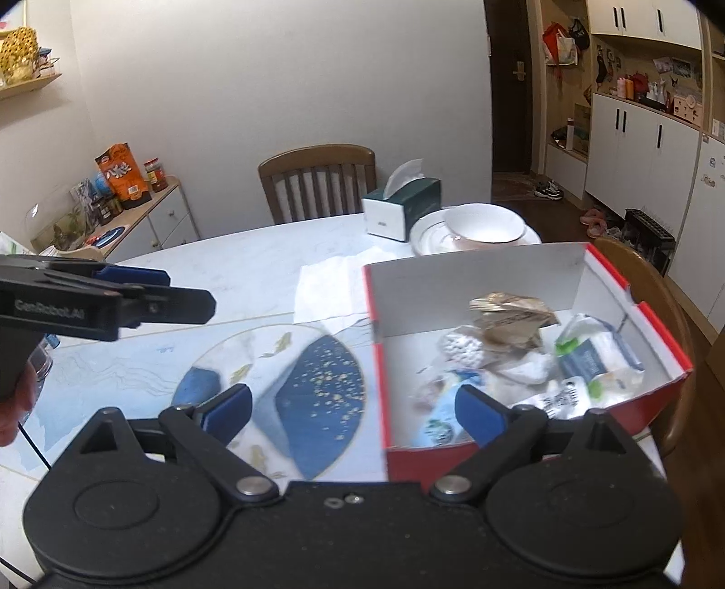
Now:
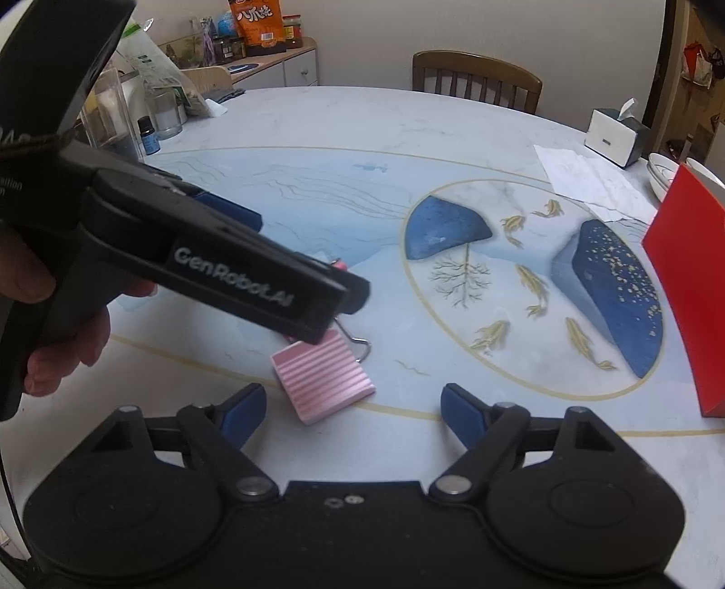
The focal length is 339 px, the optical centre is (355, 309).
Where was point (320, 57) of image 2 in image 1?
[186, 191]
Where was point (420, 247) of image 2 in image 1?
hidden
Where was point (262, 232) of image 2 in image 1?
hidden
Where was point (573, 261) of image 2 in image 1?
[277, 394]
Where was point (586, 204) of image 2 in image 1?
[321, 321]
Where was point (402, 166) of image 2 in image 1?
[184, 341]
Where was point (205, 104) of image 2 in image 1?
hidden
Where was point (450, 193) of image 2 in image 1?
[205, 360]
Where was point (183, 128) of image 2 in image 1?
hidden
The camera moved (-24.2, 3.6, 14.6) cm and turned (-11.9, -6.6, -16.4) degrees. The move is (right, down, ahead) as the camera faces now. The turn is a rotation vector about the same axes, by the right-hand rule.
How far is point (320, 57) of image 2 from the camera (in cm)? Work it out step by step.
In image 1: (186, 191)
Lens distortion: too large to triangulate
Estimated depth ≈ 100.1 cm
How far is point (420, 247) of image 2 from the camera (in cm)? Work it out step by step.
In image 1: hidden, so can't triangulate
Estimated depth ≈ 24.9 cm
